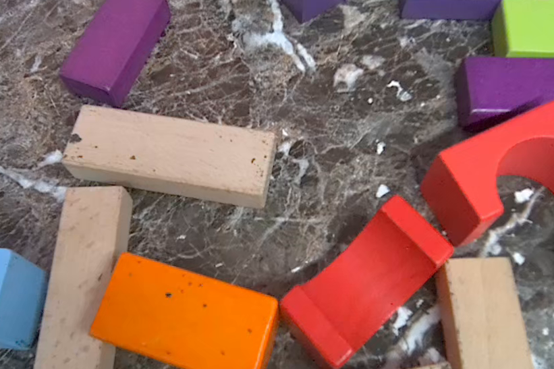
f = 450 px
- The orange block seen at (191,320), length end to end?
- 60 mm
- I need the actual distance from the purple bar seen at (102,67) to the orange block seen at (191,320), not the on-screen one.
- 126 mm
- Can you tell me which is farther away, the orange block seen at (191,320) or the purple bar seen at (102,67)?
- The purple bar
